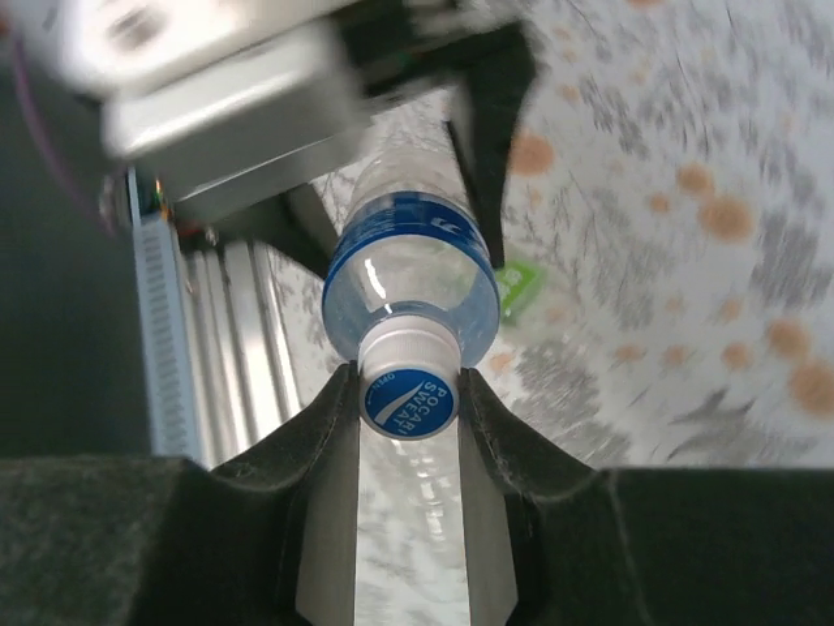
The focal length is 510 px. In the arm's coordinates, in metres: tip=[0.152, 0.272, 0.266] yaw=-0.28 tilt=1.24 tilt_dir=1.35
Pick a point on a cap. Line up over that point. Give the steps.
Cap: pixel (409, 352)
Spot straight below the gripper: (413, 376)
Gap right in the picture ~ 0.001 m
Gap up in the picture ~ 0.003 m
Picture right, in the arm's axes = (cos(yaw), sin(yaw)) = (cos(-0.28), sin(-0.28)) = (0.961, -0.276)
Picture up, in the arm's axes = (-sin(yaw), cos(yaw)) = (0.276, 0.961)
Move = gap right * picture right + gap up * picture up = 0.001 * (0.961, -0.276) + 0.003 * (0.276, 0.961) = (0.002, 0.003) m
Target = tip + move = (0.152, 0.272) + (0.002, 0.003) = (0.154, 0.275) m
Length of the move = sqrt(0.002**2 + 0.003**2) = 0.004 m
Lined up to begin with (within 0.02 m)? 0.004 < 0.02, so yes
